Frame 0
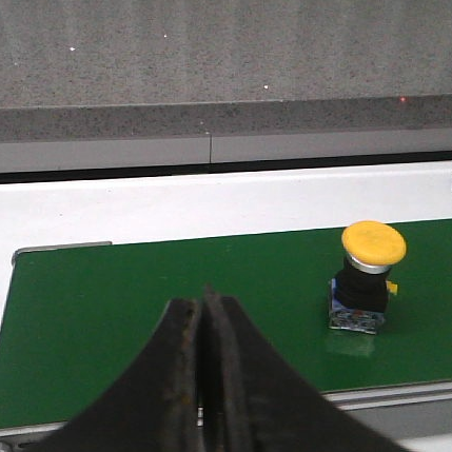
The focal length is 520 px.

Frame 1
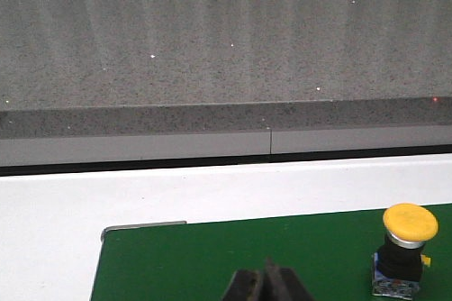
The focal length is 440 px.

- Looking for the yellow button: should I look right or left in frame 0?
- right
